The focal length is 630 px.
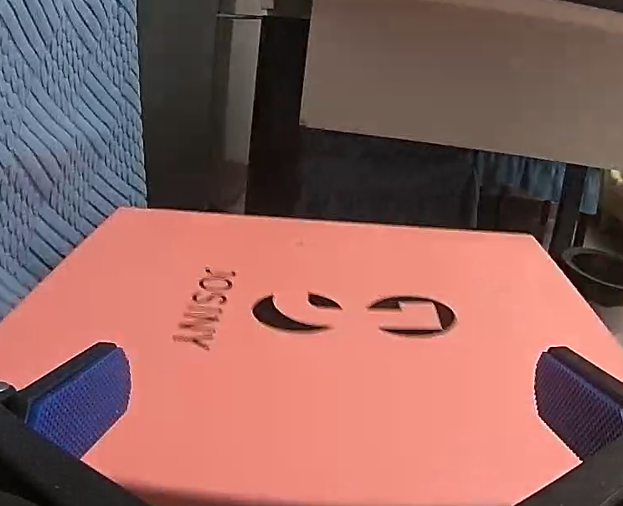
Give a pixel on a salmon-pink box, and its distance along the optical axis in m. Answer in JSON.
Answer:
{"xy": [322, 351], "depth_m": 0.303}

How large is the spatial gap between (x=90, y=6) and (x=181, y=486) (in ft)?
1.169

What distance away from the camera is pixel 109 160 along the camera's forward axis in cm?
48.1

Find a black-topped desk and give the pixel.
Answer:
(548,16)

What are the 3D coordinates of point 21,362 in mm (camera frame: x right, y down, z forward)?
(-135, 53, 268)

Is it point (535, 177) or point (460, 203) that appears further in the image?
point (535, 177)

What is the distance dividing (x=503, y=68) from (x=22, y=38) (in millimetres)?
467

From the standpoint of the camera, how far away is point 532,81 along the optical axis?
0.609 meters

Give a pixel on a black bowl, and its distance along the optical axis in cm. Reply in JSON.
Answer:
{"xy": [611, 280], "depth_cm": 117.9}

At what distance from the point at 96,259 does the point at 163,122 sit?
5.117ft

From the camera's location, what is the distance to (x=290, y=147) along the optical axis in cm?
68.9

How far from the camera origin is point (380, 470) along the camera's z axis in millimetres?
224

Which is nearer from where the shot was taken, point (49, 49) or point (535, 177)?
point (49, 49)

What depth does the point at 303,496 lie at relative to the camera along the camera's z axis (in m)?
0.209

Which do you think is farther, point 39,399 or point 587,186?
point 587,186

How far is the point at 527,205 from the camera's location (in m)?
2.021

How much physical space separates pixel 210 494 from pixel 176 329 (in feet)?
0.390

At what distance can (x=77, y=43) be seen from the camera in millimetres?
409

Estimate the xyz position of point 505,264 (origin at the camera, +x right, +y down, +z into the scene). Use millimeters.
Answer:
(134, 9, 421)

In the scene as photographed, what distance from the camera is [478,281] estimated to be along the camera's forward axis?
39.0cm
